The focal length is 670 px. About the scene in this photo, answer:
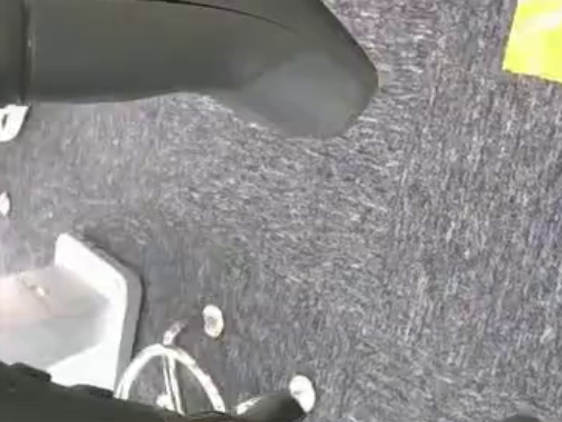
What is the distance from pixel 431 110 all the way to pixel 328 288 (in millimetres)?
274

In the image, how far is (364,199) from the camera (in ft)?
2.758

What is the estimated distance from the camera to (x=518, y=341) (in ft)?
2.204

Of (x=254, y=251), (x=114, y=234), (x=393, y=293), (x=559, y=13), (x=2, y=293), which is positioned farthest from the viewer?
(x=2, y=293)

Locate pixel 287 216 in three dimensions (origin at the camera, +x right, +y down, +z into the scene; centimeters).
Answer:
(1.2, 0.9, 94.5)

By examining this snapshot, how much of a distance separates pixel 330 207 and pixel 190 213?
310 millimetres

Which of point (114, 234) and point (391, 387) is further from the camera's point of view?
point (114, 234)

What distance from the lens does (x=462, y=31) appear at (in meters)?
0.736

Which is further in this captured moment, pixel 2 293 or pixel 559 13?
pixel 2 293

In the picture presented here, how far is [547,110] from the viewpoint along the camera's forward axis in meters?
0.656

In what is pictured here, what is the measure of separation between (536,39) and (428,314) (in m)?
0.323

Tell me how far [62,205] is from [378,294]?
824mm

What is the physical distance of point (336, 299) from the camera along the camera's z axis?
87.2cm

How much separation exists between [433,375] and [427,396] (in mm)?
29

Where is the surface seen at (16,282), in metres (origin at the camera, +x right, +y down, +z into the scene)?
(-0.561, 0.158, 1.510)

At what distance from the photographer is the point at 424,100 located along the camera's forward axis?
0.772 meters

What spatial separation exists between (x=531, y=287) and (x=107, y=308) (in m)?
0.818

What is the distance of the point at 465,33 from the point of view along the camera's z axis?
73.1 centimetres

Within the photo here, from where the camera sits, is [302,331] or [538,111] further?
[302,331]

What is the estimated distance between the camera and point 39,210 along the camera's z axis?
148.3 centimetres

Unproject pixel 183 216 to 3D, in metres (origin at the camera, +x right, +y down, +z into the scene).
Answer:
(-0.153, 0.011, 1.125)

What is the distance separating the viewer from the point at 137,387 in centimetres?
116.4

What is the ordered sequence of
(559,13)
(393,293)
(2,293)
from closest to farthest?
(559,13)
(393,293)
(2,293)
